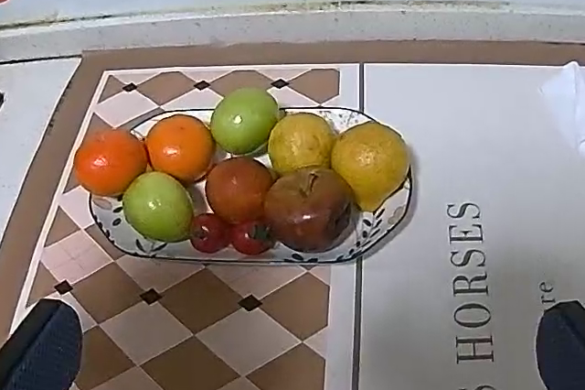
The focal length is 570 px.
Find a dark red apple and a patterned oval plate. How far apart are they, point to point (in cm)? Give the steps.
Dark red apple: pixel (308, 207), depth ≈ 40.2 cm
Patterned oval plate: pixel (374, 227), depth ≈ 44.0 cm
Gap in the image plane ≈ 5.5 cm
Depth gap = 44.0 − 40.2 = 3.8 cm
Straight-line distance = √(gap in the image plane² + depth gap²) = √(5.5² + 3.8²) = 6.7 cm
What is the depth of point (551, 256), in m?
0.43
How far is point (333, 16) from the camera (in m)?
0.58
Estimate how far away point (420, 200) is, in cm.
47.1
